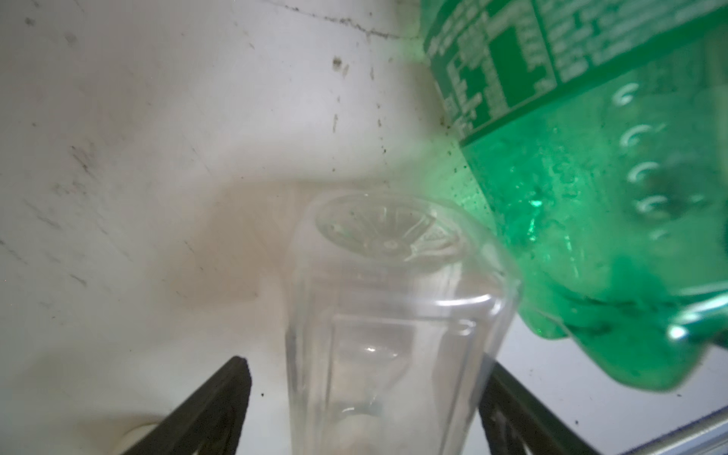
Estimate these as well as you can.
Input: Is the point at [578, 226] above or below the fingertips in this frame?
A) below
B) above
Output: B
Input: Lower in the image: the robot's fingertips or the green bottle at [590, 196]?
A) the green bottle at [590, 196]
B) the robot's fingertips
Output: B
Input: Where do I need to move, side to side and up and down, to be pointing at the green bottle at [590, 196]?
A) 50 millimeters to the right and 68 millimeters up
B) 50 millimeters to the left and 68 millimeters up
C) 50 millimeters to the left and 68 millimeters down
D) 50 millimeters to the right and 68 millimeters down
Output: A
